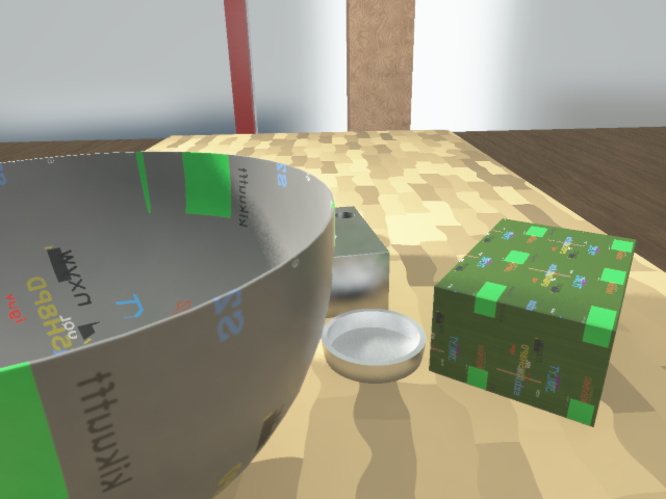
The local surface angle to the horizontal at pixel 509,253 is 0 deg.
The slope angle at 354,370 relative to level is 83 deg.
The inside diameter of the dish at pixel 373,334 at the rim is 60mm.
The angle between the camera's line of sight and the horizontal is 22 deg.
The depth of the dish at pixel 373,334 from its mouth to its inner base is 12mm.
